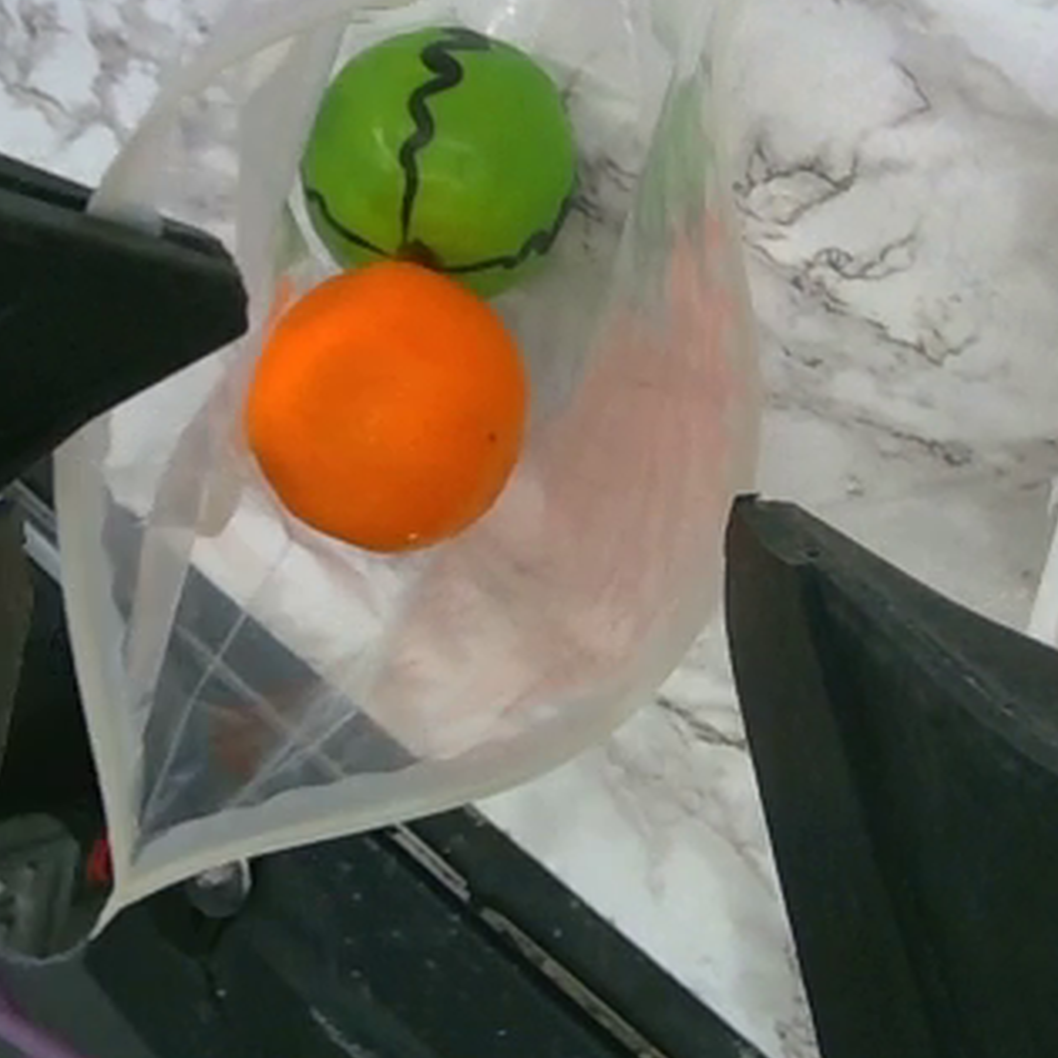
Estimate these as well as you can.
1. With y measured downward from the top of the image, whose center has the lower y number, the orange fruit near (391, 387) or the green fruit near (441, 162)?
the green fruit
2. If you slide a card upward over the picture from the bottom, which of the orange fruit near (391, 387) or the green fruit near (441, 162) disappears sooner?
the orange fruit
3. Suppose a half-photo thumbnail must exclude the part of the bag near (293, 690). Which half, right or left, should it show?
right
